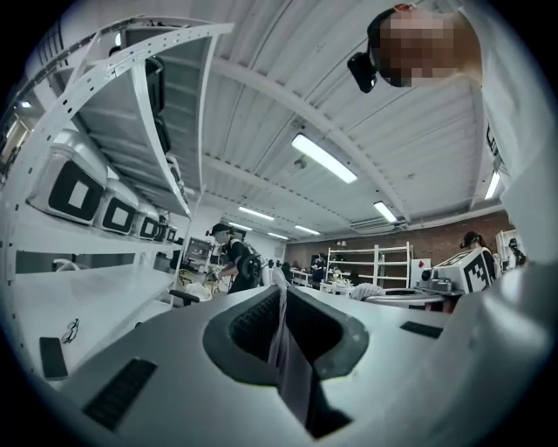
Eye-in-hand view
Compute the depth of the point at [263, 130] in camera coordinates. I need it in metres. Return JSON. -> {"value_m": 1.804}
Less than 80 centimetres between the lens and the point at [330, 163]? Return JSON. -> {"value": false}
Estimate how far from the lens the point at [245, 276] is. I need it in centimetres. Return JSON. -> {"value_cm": 66.5}
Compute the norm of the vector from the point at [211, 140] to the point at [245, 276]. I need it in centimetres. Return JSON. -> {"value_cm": 256.1}
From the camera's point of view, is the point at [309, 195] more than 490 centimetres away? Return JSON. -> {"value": false}
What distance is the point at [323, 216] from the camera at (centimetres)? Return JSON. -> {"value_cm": 423.4}
